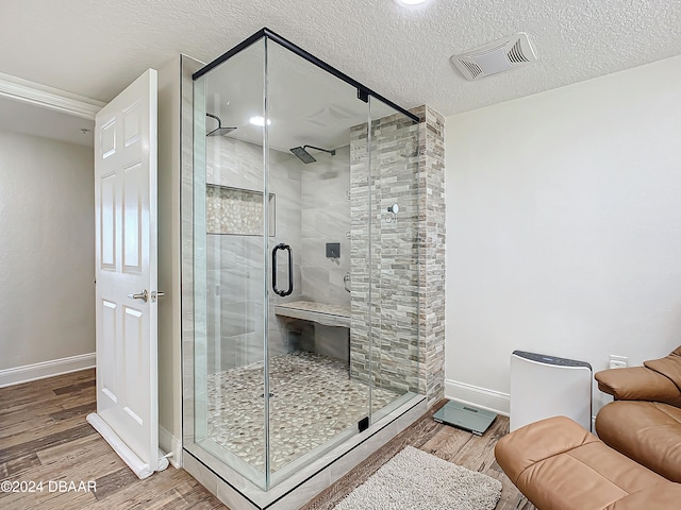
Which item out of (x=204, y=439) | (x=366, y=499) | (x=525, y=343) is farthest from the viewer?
(x=525, y=343)

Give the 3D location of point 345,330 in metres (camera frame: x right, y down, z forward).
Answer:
(0.04, 0.61, 2.86)

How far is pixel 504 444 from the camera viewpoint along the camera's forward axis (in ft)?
4.88

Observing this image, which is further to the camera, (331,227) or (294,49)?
(331,227)

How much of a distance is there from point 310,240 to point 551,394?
1.90 meters

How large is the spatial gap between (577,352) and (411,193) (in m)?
1.60

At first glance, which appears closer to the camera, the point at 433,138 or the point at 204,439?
the point at 204,439

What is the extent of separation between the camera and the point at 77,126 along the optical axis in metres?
3.05

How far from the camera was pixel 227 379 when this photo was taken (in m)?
2.27

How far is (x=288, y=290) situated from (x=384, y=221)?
0.92 metres

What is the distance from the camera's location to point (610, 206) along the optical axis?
2.26 m

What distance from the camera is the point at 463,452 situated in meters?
2.19

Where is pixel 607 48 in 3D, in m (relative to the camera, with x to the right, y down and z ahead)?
(1.46, -1.14, 1.95)

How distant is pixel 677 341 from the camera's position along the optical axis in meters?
2.07

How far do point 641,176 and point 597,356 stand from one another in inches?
45.7

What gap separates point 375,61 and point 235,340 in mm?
1929

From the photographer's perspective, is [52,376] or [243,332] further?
[52,376]

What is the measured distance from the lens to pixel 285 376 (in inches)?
101

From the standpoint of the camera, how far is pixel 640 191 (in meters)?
2.17

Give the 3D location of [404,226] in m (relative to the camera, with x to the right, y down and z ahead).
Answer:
(0.51, -0.23, 2.83)

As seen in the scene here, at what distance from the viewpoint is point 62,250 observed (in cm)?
355

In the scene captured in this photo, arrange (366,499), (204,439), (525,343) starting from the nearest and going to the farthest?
(366,499)
(204,439)
(525,343)

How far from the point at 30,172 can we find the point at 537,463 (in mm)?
4451
